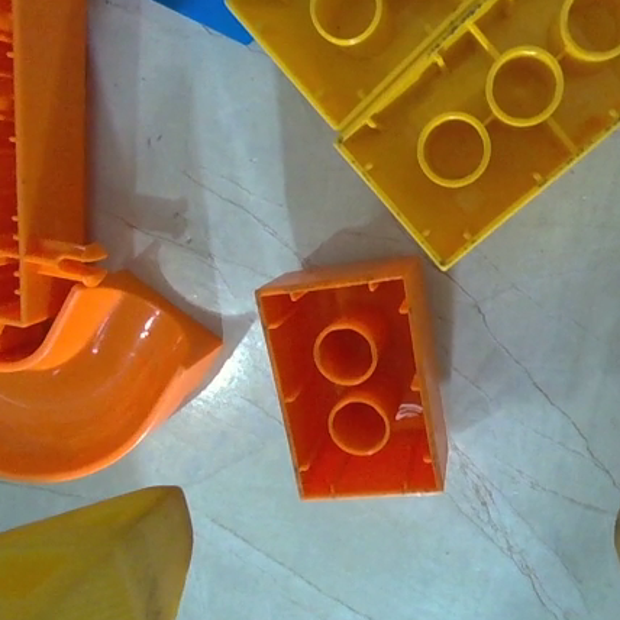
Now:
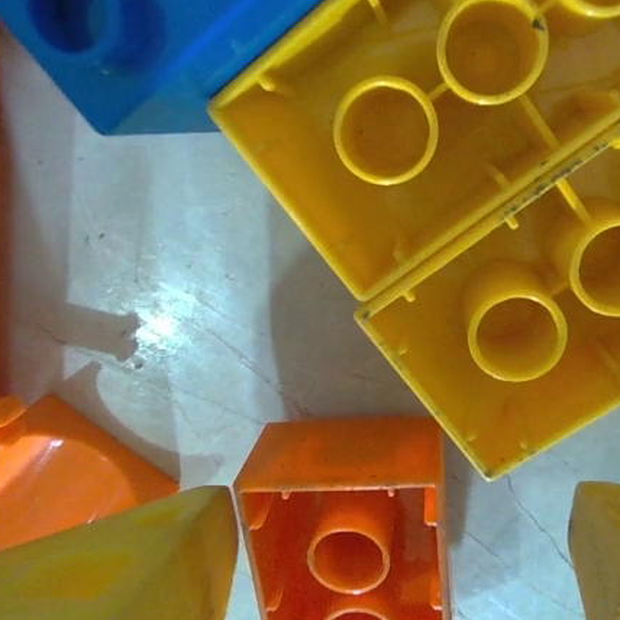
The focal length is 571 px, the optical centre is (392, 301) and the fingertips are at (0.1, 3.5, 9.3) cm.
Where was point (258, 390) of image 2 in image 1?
[279, 253]
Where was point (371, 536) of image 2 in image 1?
[362, 332]
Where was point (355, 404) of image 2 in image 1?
[353, 256]
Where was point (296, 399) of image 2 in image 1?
[308, 257]
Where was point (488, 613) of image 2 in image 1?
[480, 445]
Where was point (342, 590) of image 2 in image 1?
[342, 382]
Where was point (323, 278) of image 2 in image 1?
[322, 153]
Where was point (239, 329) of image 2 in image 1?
[262, 202]
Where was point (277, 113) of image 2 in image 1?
[275, 10]
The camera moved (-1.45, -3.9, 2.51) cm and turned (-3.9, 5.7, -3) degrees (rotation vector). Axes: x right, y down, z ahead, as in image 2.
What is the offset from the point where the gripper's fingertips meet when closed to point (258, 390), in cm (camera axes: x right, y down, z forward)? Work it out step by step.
Same point in image 1: (279, 253)
Lens distortion: small
With the camera's turn undone = (279, 253) rotated by (3.9, -5.7, 3) degrees = (221, 204)
Parallax in y = 204 - 390 = -186 px
Pixels from centre = 204 - 301 = -97 px
Depth = (focal length * move down - pixels from centre * move ahead) / parallax = (571 * (-3.9) - (-97) * 2.51) / (-186) = (-2226.9 - (-243.47)) / (-186) = -1983.43 / (-186) = 10.7 cm
Right of the camera = (x - centre x) * depth / focal length = (258 - 392) * 10.7 / 571 = -2.5 cm
Down from the camera = (y - centre y) * depth / focal length = (390 - 301) * 10.7 / 571 = 1.7 cm
From the fingertips = (right, down, depth) - fingertips = (-2.5, 1.7, 10.7) - (0.1, 3.5, 9.3) = (-2.6, -1.8, 1.4) cm
Between the fingers? no
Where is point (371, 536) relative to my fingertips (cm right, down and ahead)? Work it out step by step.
Same point in image 1: (362, 332)
Lens distortion: small
With the camera's turn undone = (362, 332) rotated by (3.9, -5.7, 3) degrees = (304, 290)
Parallax in y = 290 - 536 = -246 px
Pixels from centre = 290 - 301 = -11 px
Depth = (focal length * move down - pixels from centre * move ahead) / parallax = (571 * (-3.9) - (-11) * 2.51) / (-246) = (-2226.9 - (-27.61)) / (-246) = -2199.29 / (-246) = 8.9 cm
Right of the camera = (x - centre x) * depth / focal length = (371 - 392) * 8.9 / 571 = -0.3 cm
Down from the camera = (y - centre y) * depth / focal length = (536 - 301) * 8.9 / 571 = 3.7 cm
From the fingertips = (right, down, depth) - fingertips = (-0.3, 3.7, 8.9) - (0.1, 3.5, 9.3) = (-0.4, 0.2, -0.4) cm
Between the fingers? yes
